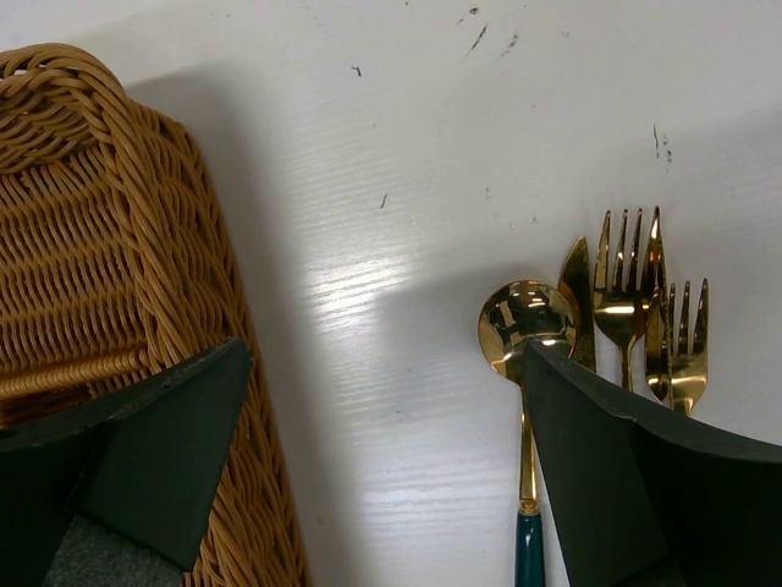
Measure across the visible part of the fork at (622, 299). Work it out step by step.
Real span ~ 2.1 cm
Edges: (594, 297), (649, 301)
Span in pixels = sqrt((649 - 594)**2 + (301 - 297)**2) = 55 px
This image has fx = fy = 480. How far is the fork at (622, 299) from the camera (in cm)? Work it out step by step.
Distance = focal length * real span / span in pixels = 480 * 2.1 / 55 = 18.3 cm
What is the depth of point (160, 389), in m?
0.100
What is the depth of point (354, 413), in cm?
22.9
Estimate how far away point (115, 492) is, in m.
0.082
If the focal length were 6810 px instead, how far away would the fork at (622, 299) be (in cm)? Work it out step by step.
Distance = focal length * real span / span in pixels = 6810 * 2.1 / 55 = 260.0 cm
